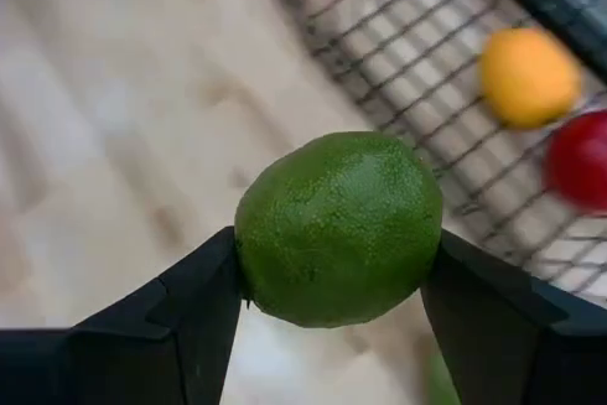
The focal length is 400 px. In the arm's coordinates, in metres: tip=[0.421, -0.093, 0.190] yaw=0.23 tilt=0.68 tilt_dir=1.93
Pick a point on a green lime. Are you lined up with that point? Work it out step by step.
Green lime: at (340, 228)
Where the gripper would land, going straight down: (339, 247)
Offset right in the image ≈ 0.001 m
Offset up in the image ≈ 0.000 m
Image right, in the arm's axes = (cos(yaw), sin(yaw)) = (cos(0.23), sin(0.23)) = (0.974, 0.228)
Image up, in the arm's axes = (-sin(yaw), cos(yaw)) = (-0.228, 0.974)
Move = offset right × image right + offset up × image up = 0.001 × (0.974, 0.228) + 0.000 × (-0.228, 0.974) = (0.001, 0.000) m
Target = tip + move = (0.421, -0.093) + (0.001, 0.000) = (0.422, -0.093) m
Distance to move = √(0.001² + 0.000²) = 0.001 m
Lined up (within 0.02 m)? 0.001 < 0.02, so yes
